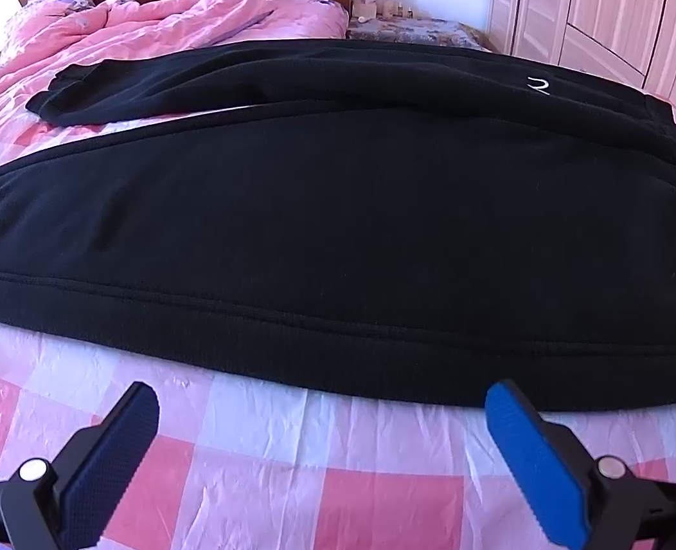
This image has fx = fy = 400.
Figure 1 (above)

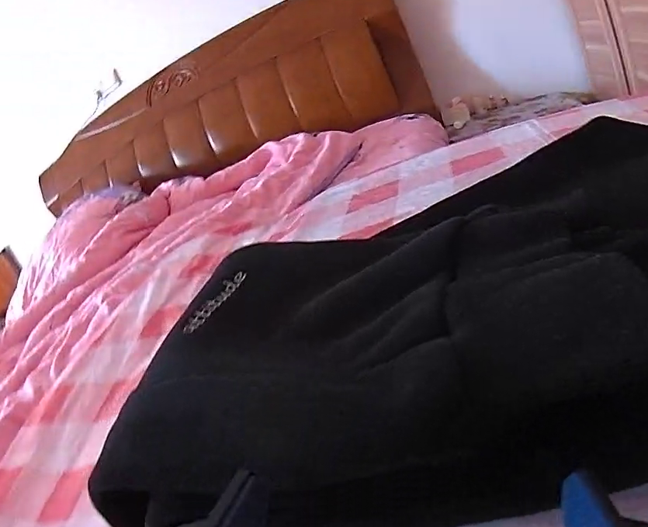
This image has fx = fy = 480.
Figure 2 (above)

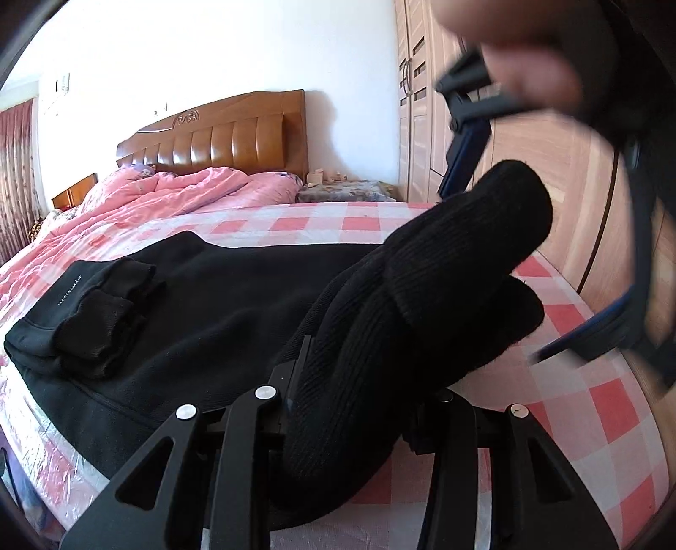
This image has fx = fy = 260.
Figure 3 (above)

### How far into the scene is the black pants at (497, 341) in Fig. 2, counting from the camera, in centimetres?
13.8 centimeters

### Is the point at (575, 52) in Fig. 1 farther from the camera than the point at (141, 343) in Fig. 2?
yep

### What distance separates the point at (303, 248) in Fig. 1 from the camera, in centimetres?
21.7 centimeters

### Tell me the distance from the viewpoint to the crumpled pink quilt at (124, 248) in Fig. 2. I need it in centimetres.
127.7 centimeters

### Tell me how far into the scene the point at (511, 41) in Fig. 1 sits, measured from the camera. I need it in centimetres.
119.4 centimeters

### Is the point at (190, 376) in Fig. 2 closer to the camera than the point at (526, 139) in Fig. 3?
yep

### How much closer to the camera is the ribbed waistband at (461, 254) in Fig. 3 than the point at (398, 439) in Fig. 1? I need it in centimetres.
10.1 centimeters

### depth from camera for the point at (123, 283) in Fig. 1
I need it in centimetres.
20.4 centimeters

